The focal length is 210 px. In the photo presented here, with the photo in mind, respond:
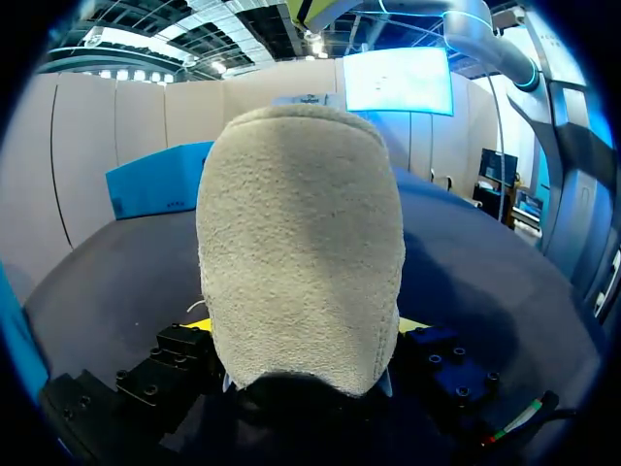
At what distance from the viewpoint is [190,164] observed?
0.36 metres

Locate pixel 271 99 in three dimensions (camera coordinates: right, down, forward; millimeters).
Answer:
(-451, -1667, 2036)

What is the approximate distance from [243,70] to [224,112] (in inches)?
25.83

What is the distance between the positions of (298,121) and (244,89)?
9.332ft

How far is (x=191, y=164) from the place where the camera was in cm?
36.4

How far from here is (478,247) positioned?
212mm

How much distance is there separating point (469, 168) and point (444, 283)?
257.6 cm

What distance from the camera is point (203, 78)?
2176 millimetres

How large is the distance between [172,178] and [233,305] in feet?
1.38

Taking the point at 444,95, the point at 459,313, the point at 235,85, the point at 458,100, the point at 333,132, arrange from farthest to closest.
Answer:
the point at 235,85 > the point at 458,100 > the point at 444,95 > the point at 459,313 > the point at 333,132

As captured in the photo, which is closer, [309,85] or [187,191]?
[187,191]

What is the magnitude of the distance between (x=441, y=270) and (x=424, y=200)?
268 mm

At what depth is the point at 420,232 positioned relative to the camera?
25.7 cm

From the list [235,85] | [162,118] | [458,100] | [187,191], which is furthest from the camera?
[235,85]

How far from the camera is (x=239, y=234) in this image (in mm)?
51

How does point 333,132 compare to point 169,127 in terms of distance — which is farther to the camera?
point 169,127

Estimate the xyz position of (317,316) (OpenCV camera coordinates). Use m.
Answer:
(0.002, 0.021, 0.051)

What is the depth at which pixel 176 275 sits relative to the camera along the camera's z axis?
186mm

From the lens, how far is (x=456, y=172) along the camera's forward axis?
1.85m

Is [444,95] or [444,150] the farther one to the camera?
[444,150]

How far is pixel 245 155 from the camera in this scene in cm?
4.9

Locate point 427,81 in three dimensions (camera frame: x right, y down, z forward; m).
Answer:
(0.983, -1.301, 1.107)

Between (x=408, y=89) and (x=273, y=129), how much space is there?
1948mm
